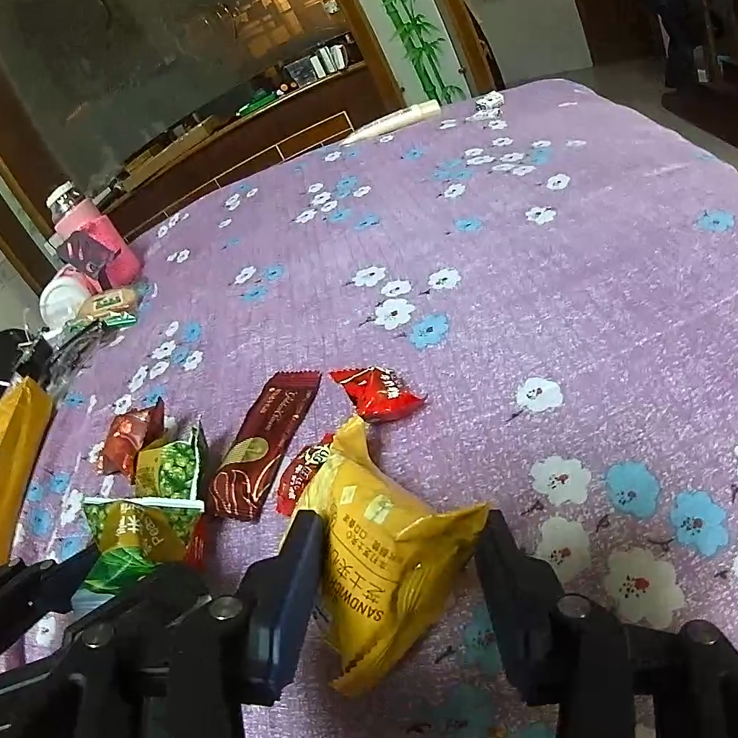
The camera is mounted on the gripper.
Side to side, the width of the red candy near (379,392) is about two centimetres.
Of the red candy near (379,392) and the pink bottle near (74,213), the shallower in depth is the red candy.
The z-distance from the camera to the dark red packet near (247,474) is eighteen centimetres.
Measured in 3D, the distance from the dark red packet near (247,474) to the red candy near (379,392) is seven centimetres.
